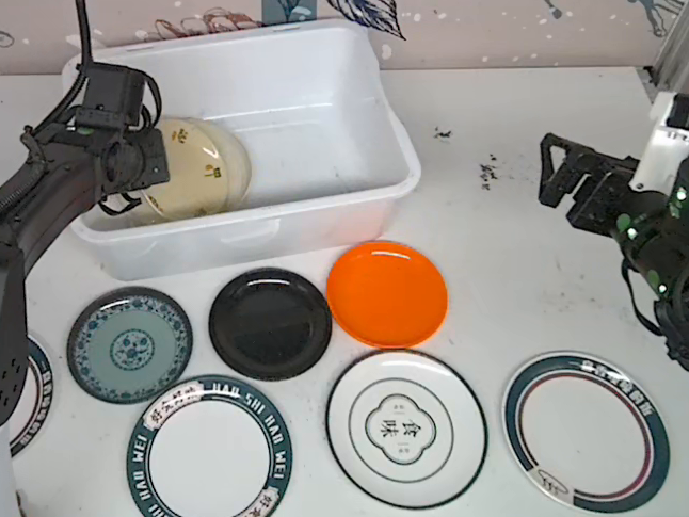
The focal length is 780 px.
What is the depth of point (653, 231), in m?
0.653
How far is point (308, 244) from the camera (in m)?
1.040
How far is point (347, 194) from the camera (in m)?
0.914
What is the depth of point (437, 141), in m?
1.172
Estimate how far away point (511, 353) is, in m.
0.929
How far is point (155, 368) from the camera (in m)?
0.925
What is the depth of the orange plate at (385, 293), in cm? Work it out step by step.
Actual size ≈ 15.5 cm
Opposite edges: (341, 249), (429, 337)
Size in pixels = √((429 − 341)² + (337 − 249)²) = 124 px
Depth = focal length × actual size ÷ size in pixels = 780 × 15.5 ÷ 124 = 97.5 cm
